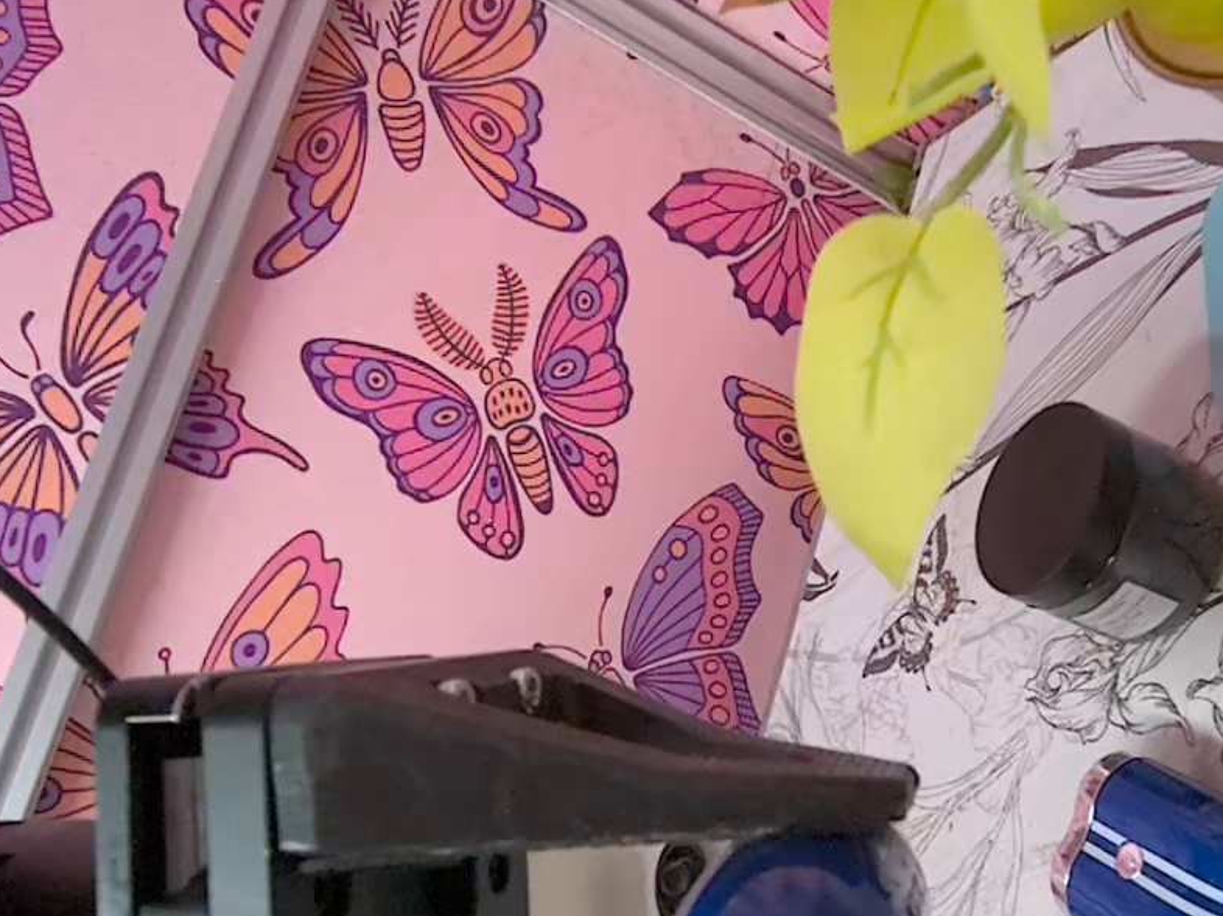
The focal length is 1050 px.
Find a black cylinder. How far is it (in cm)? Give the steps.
Position in the image: (1093, 515)
Endpoints: (991, 472), (1213, 583)
Size in pixels = sqrt((1213 - 991)^2 + (583 - 472)^2) = 248 px
True size ≈ 8.6 cm
Depth = focal length * true size / size in pixels = 1050 * 8.6 / 248 = 36.4 cm
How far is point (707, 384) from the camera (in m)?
0.747
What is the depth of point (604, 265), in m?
0.719
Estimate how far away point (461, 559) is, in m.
0.680
